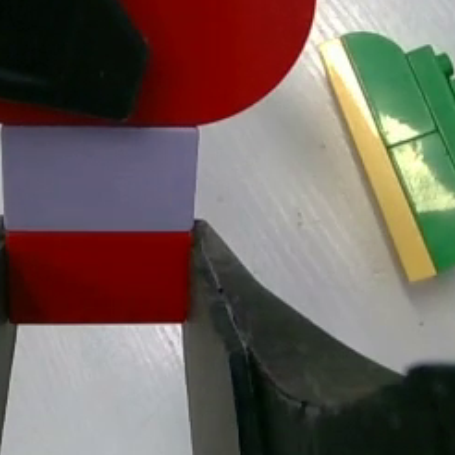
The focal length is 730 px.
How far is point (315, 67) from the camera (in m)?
0.308
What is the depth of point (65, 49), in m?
0.100
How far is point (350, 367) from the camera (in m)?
0.075
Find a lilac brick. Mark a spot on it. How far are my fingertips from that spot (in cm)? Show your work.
Where the fingertips would meet: pixel (101, 234), depth ≈ 14.9 cm
Lilac brick: pixel (69, 176), depth ≈ 12.5 cm
Ahead = object depth - fingertip depth = 12.5 - 14.9 = -2.4 cm
Right of the fingertips ≈ -0.5 cm
Down from the fingertips ≈ -1.3 cm
Total distance = √(ahead² + right² + down²) = √((-2.4)² + (-0.5)² + (-1.3)²) = 2.8 cm
